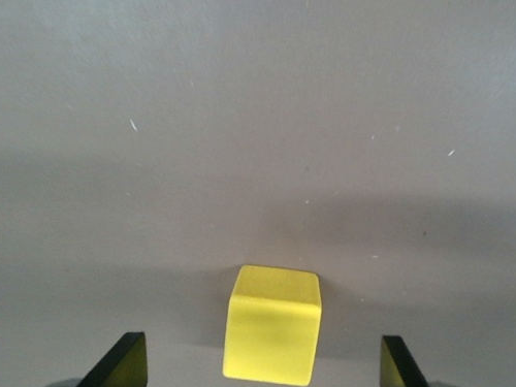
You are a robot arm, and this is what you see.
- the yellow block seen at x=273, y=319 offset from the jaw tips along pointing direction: 5.3 centimetres
